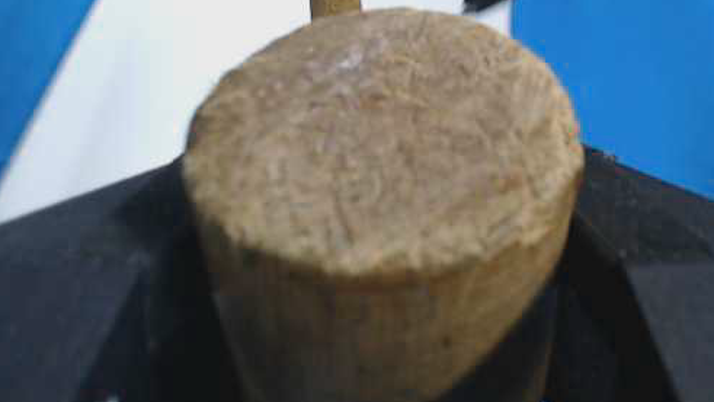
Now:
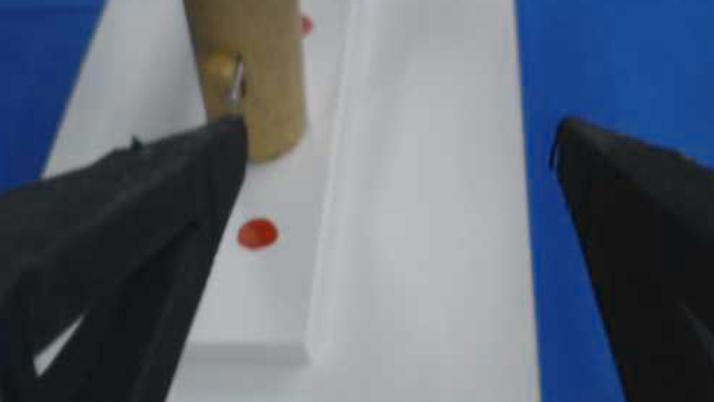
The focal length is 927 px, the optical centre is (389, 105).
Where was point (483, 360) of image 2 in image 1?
out of view
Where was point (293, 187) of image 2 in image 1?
out of view
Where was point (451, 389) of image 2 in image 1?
out of view
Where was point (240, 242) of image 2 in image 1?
out of view
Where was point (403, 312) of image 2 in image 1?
out of view
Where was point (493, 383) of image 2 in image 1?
out of view
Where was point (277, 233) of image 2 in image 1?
out of view
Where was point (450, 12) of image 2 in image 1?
hidden
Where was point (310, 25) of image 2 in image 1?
hidden
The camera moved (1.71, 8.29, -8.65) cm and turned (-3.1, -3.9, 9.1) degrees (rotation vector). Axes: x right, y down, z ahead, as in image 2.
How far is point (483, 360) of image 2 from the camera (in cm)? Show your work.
Same point in image 1: out of view, so can't triangulate
Depth by eye ≈ 34.9 cm
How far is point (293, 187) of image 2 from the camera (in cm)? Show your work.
Same point in image 1: out of view, so can't triangulate
Depth by eye ≈ 38.7 cm
